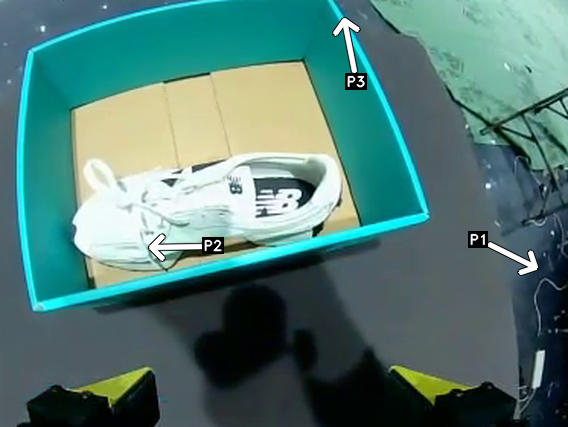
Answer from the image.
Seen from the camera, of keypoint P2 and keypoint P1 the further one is keypoint P1.
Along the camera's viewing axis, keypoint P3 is 33.5 cm out.
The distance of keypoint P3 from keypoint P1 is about 185.8 cm.
